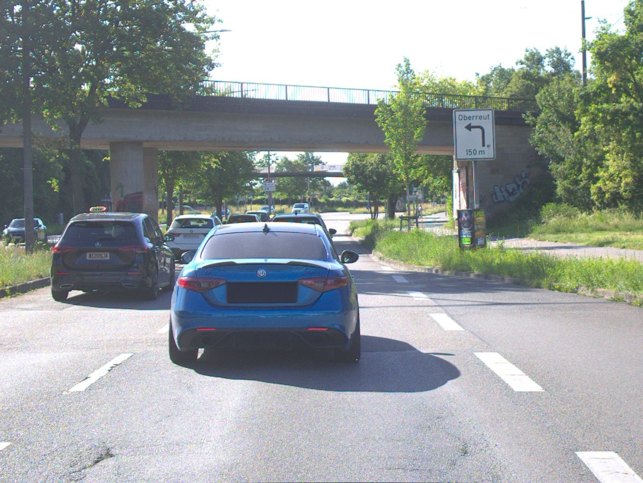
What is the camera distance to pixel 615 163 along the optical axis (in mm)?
60720

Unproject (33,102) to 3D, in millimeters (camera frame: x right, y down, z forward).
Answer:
(-7841, -3756, 37654)

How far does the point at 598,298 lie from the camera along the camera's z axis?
23837 mm

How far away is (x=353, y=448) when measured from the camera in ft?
29.5

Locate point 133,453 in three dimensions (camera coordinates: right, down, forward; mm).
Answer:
(-1218, 1357, 8935)

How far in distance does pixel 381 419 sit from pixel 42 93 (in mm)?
29484

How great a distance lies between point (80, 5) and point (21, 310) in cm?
1882

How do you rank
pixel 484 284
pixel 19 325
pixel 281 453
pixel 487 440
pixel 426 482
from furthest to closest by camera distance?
pixel 484 284 > pixel 19 325 > pixel 487 440 > pixel 281 453 > pixel 426 482

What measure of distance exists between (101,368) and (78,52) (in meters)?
25.4

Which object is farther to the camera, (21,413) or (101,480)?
(21,413)

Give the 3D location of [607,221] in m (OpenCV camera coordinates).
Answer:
(11.69, -0.82, 56.02)

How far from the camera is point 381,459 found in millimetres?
8614

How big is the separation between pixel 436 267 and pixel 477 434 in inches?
994

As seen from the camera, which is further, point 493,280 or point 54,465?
point 493,280

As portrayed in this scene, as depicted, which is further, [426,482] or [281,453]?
[281,453]

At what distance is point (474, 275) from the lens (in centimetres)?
3128

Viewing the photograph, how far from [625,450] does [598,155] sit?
53.6m

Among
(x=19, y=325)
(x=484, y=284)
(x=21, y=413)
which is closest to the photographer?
(x=21, y=413)

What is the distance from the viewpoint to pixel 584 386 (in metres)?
12.1

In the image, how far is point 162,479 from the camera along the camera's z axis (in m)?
8.02

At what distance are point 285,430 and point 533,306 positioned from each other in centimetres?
1296

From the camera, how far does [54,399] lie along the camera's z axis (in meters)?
11.3

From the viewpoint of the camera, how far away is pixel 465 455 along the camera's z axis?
353 inches
